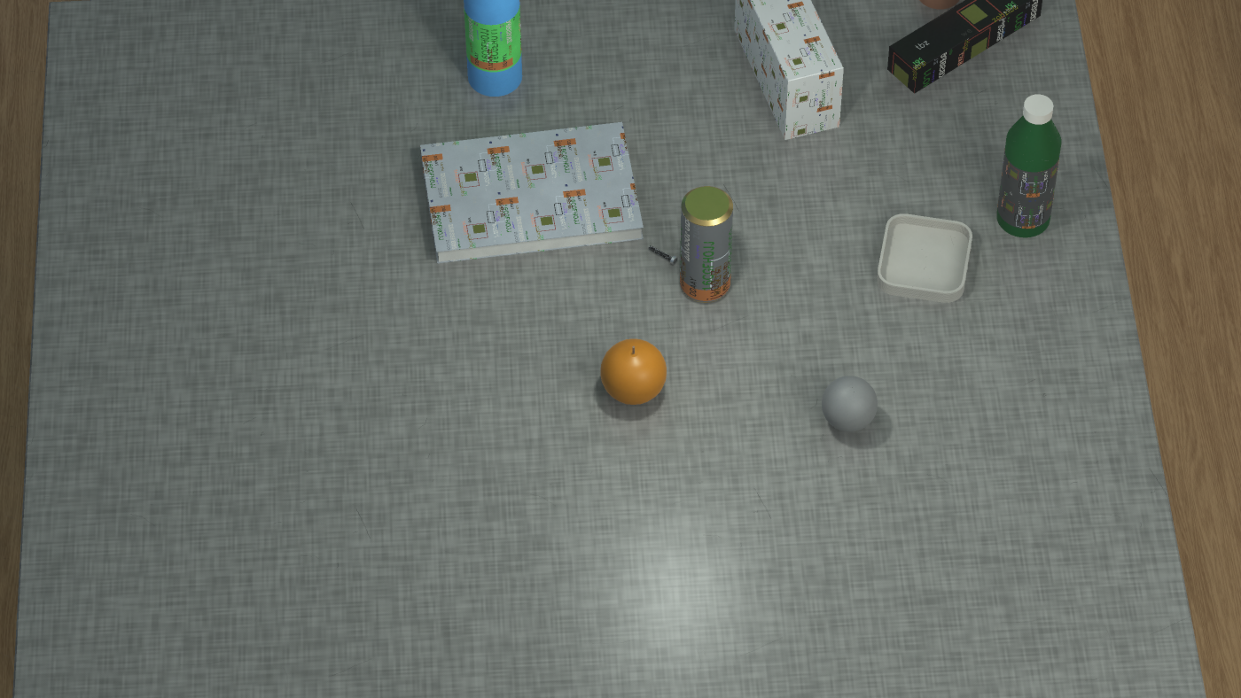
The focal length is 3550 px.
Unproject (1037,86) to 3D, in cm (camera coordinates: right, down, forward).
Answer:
(45.7, -28.8, 389.1)

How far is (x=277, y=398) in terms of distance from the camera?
11.918 ft

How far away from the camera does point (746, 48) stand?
153.82 inches

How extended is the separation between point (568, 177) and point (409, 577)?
0.522 meters

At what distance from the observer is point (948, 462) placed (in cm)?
358.1

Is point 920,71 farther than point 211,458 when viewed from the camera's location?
Yes

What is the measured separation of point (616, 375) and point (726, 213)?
7.86 inches

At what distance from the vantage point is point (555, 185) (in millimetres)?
3780

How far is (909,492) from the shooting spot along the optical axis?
3.559 metres

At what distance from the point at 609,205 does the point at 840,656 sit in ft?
1.964

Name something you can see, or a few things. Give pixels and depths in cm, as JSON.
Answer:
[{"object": "book", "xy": [531, 192], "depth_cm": 377.4}, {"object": "can", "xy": [706, 244], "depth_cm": 362.5}]

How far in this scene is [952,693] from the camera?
11.203 feet

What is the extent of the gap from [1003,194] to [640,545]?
22.19 inches

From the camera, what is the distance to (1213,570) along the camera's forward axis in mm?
4359

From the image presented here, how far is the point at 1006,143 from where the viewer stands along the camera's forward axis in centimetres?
367.9

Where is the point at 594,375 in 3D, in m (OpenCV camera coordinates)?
(-0.027, 0.027, 3.650)

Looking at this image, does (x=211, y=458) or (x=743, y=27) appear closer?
(x=211, y=458)
